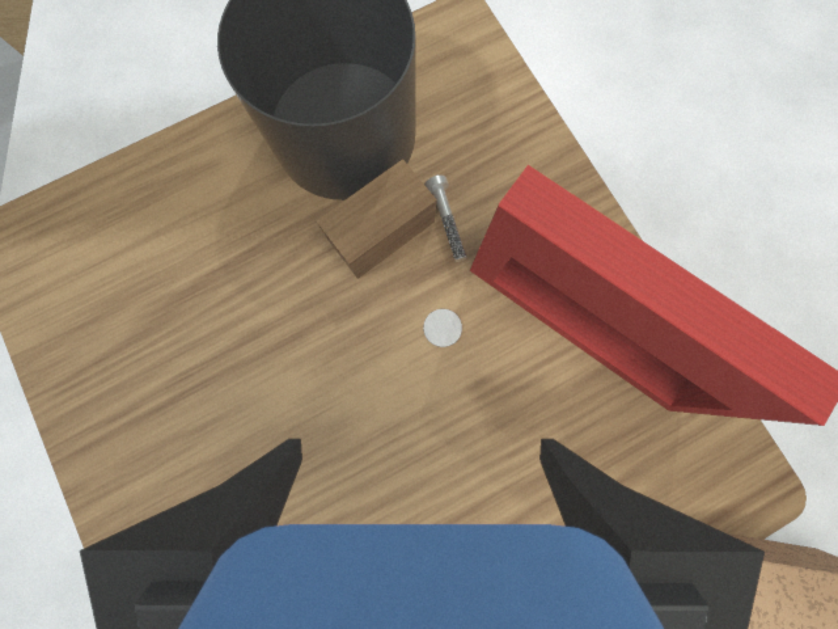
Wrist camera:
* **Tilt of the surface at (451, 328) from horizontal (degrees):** 0 degrees
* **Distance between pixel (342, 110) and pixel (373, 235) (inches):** 4 inches
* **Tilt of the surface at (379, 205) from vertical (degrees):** 90 degrees
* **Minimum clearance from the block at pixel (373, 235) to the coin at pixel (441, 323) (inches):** 2 inches
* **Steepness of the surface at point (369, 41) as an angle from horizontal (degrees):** 90 degrees
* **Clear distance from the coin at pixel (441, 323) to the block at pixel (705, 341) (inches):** 1 inch
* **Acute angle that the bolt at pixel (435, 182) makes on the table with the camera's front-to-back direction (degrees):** 17 degrees
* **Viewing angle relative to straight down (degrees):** 10 degrees
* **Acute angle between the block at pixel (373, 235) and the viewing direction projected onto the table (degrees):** 52 degrees
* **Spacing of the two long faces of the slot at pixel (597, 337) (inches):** 2 inches
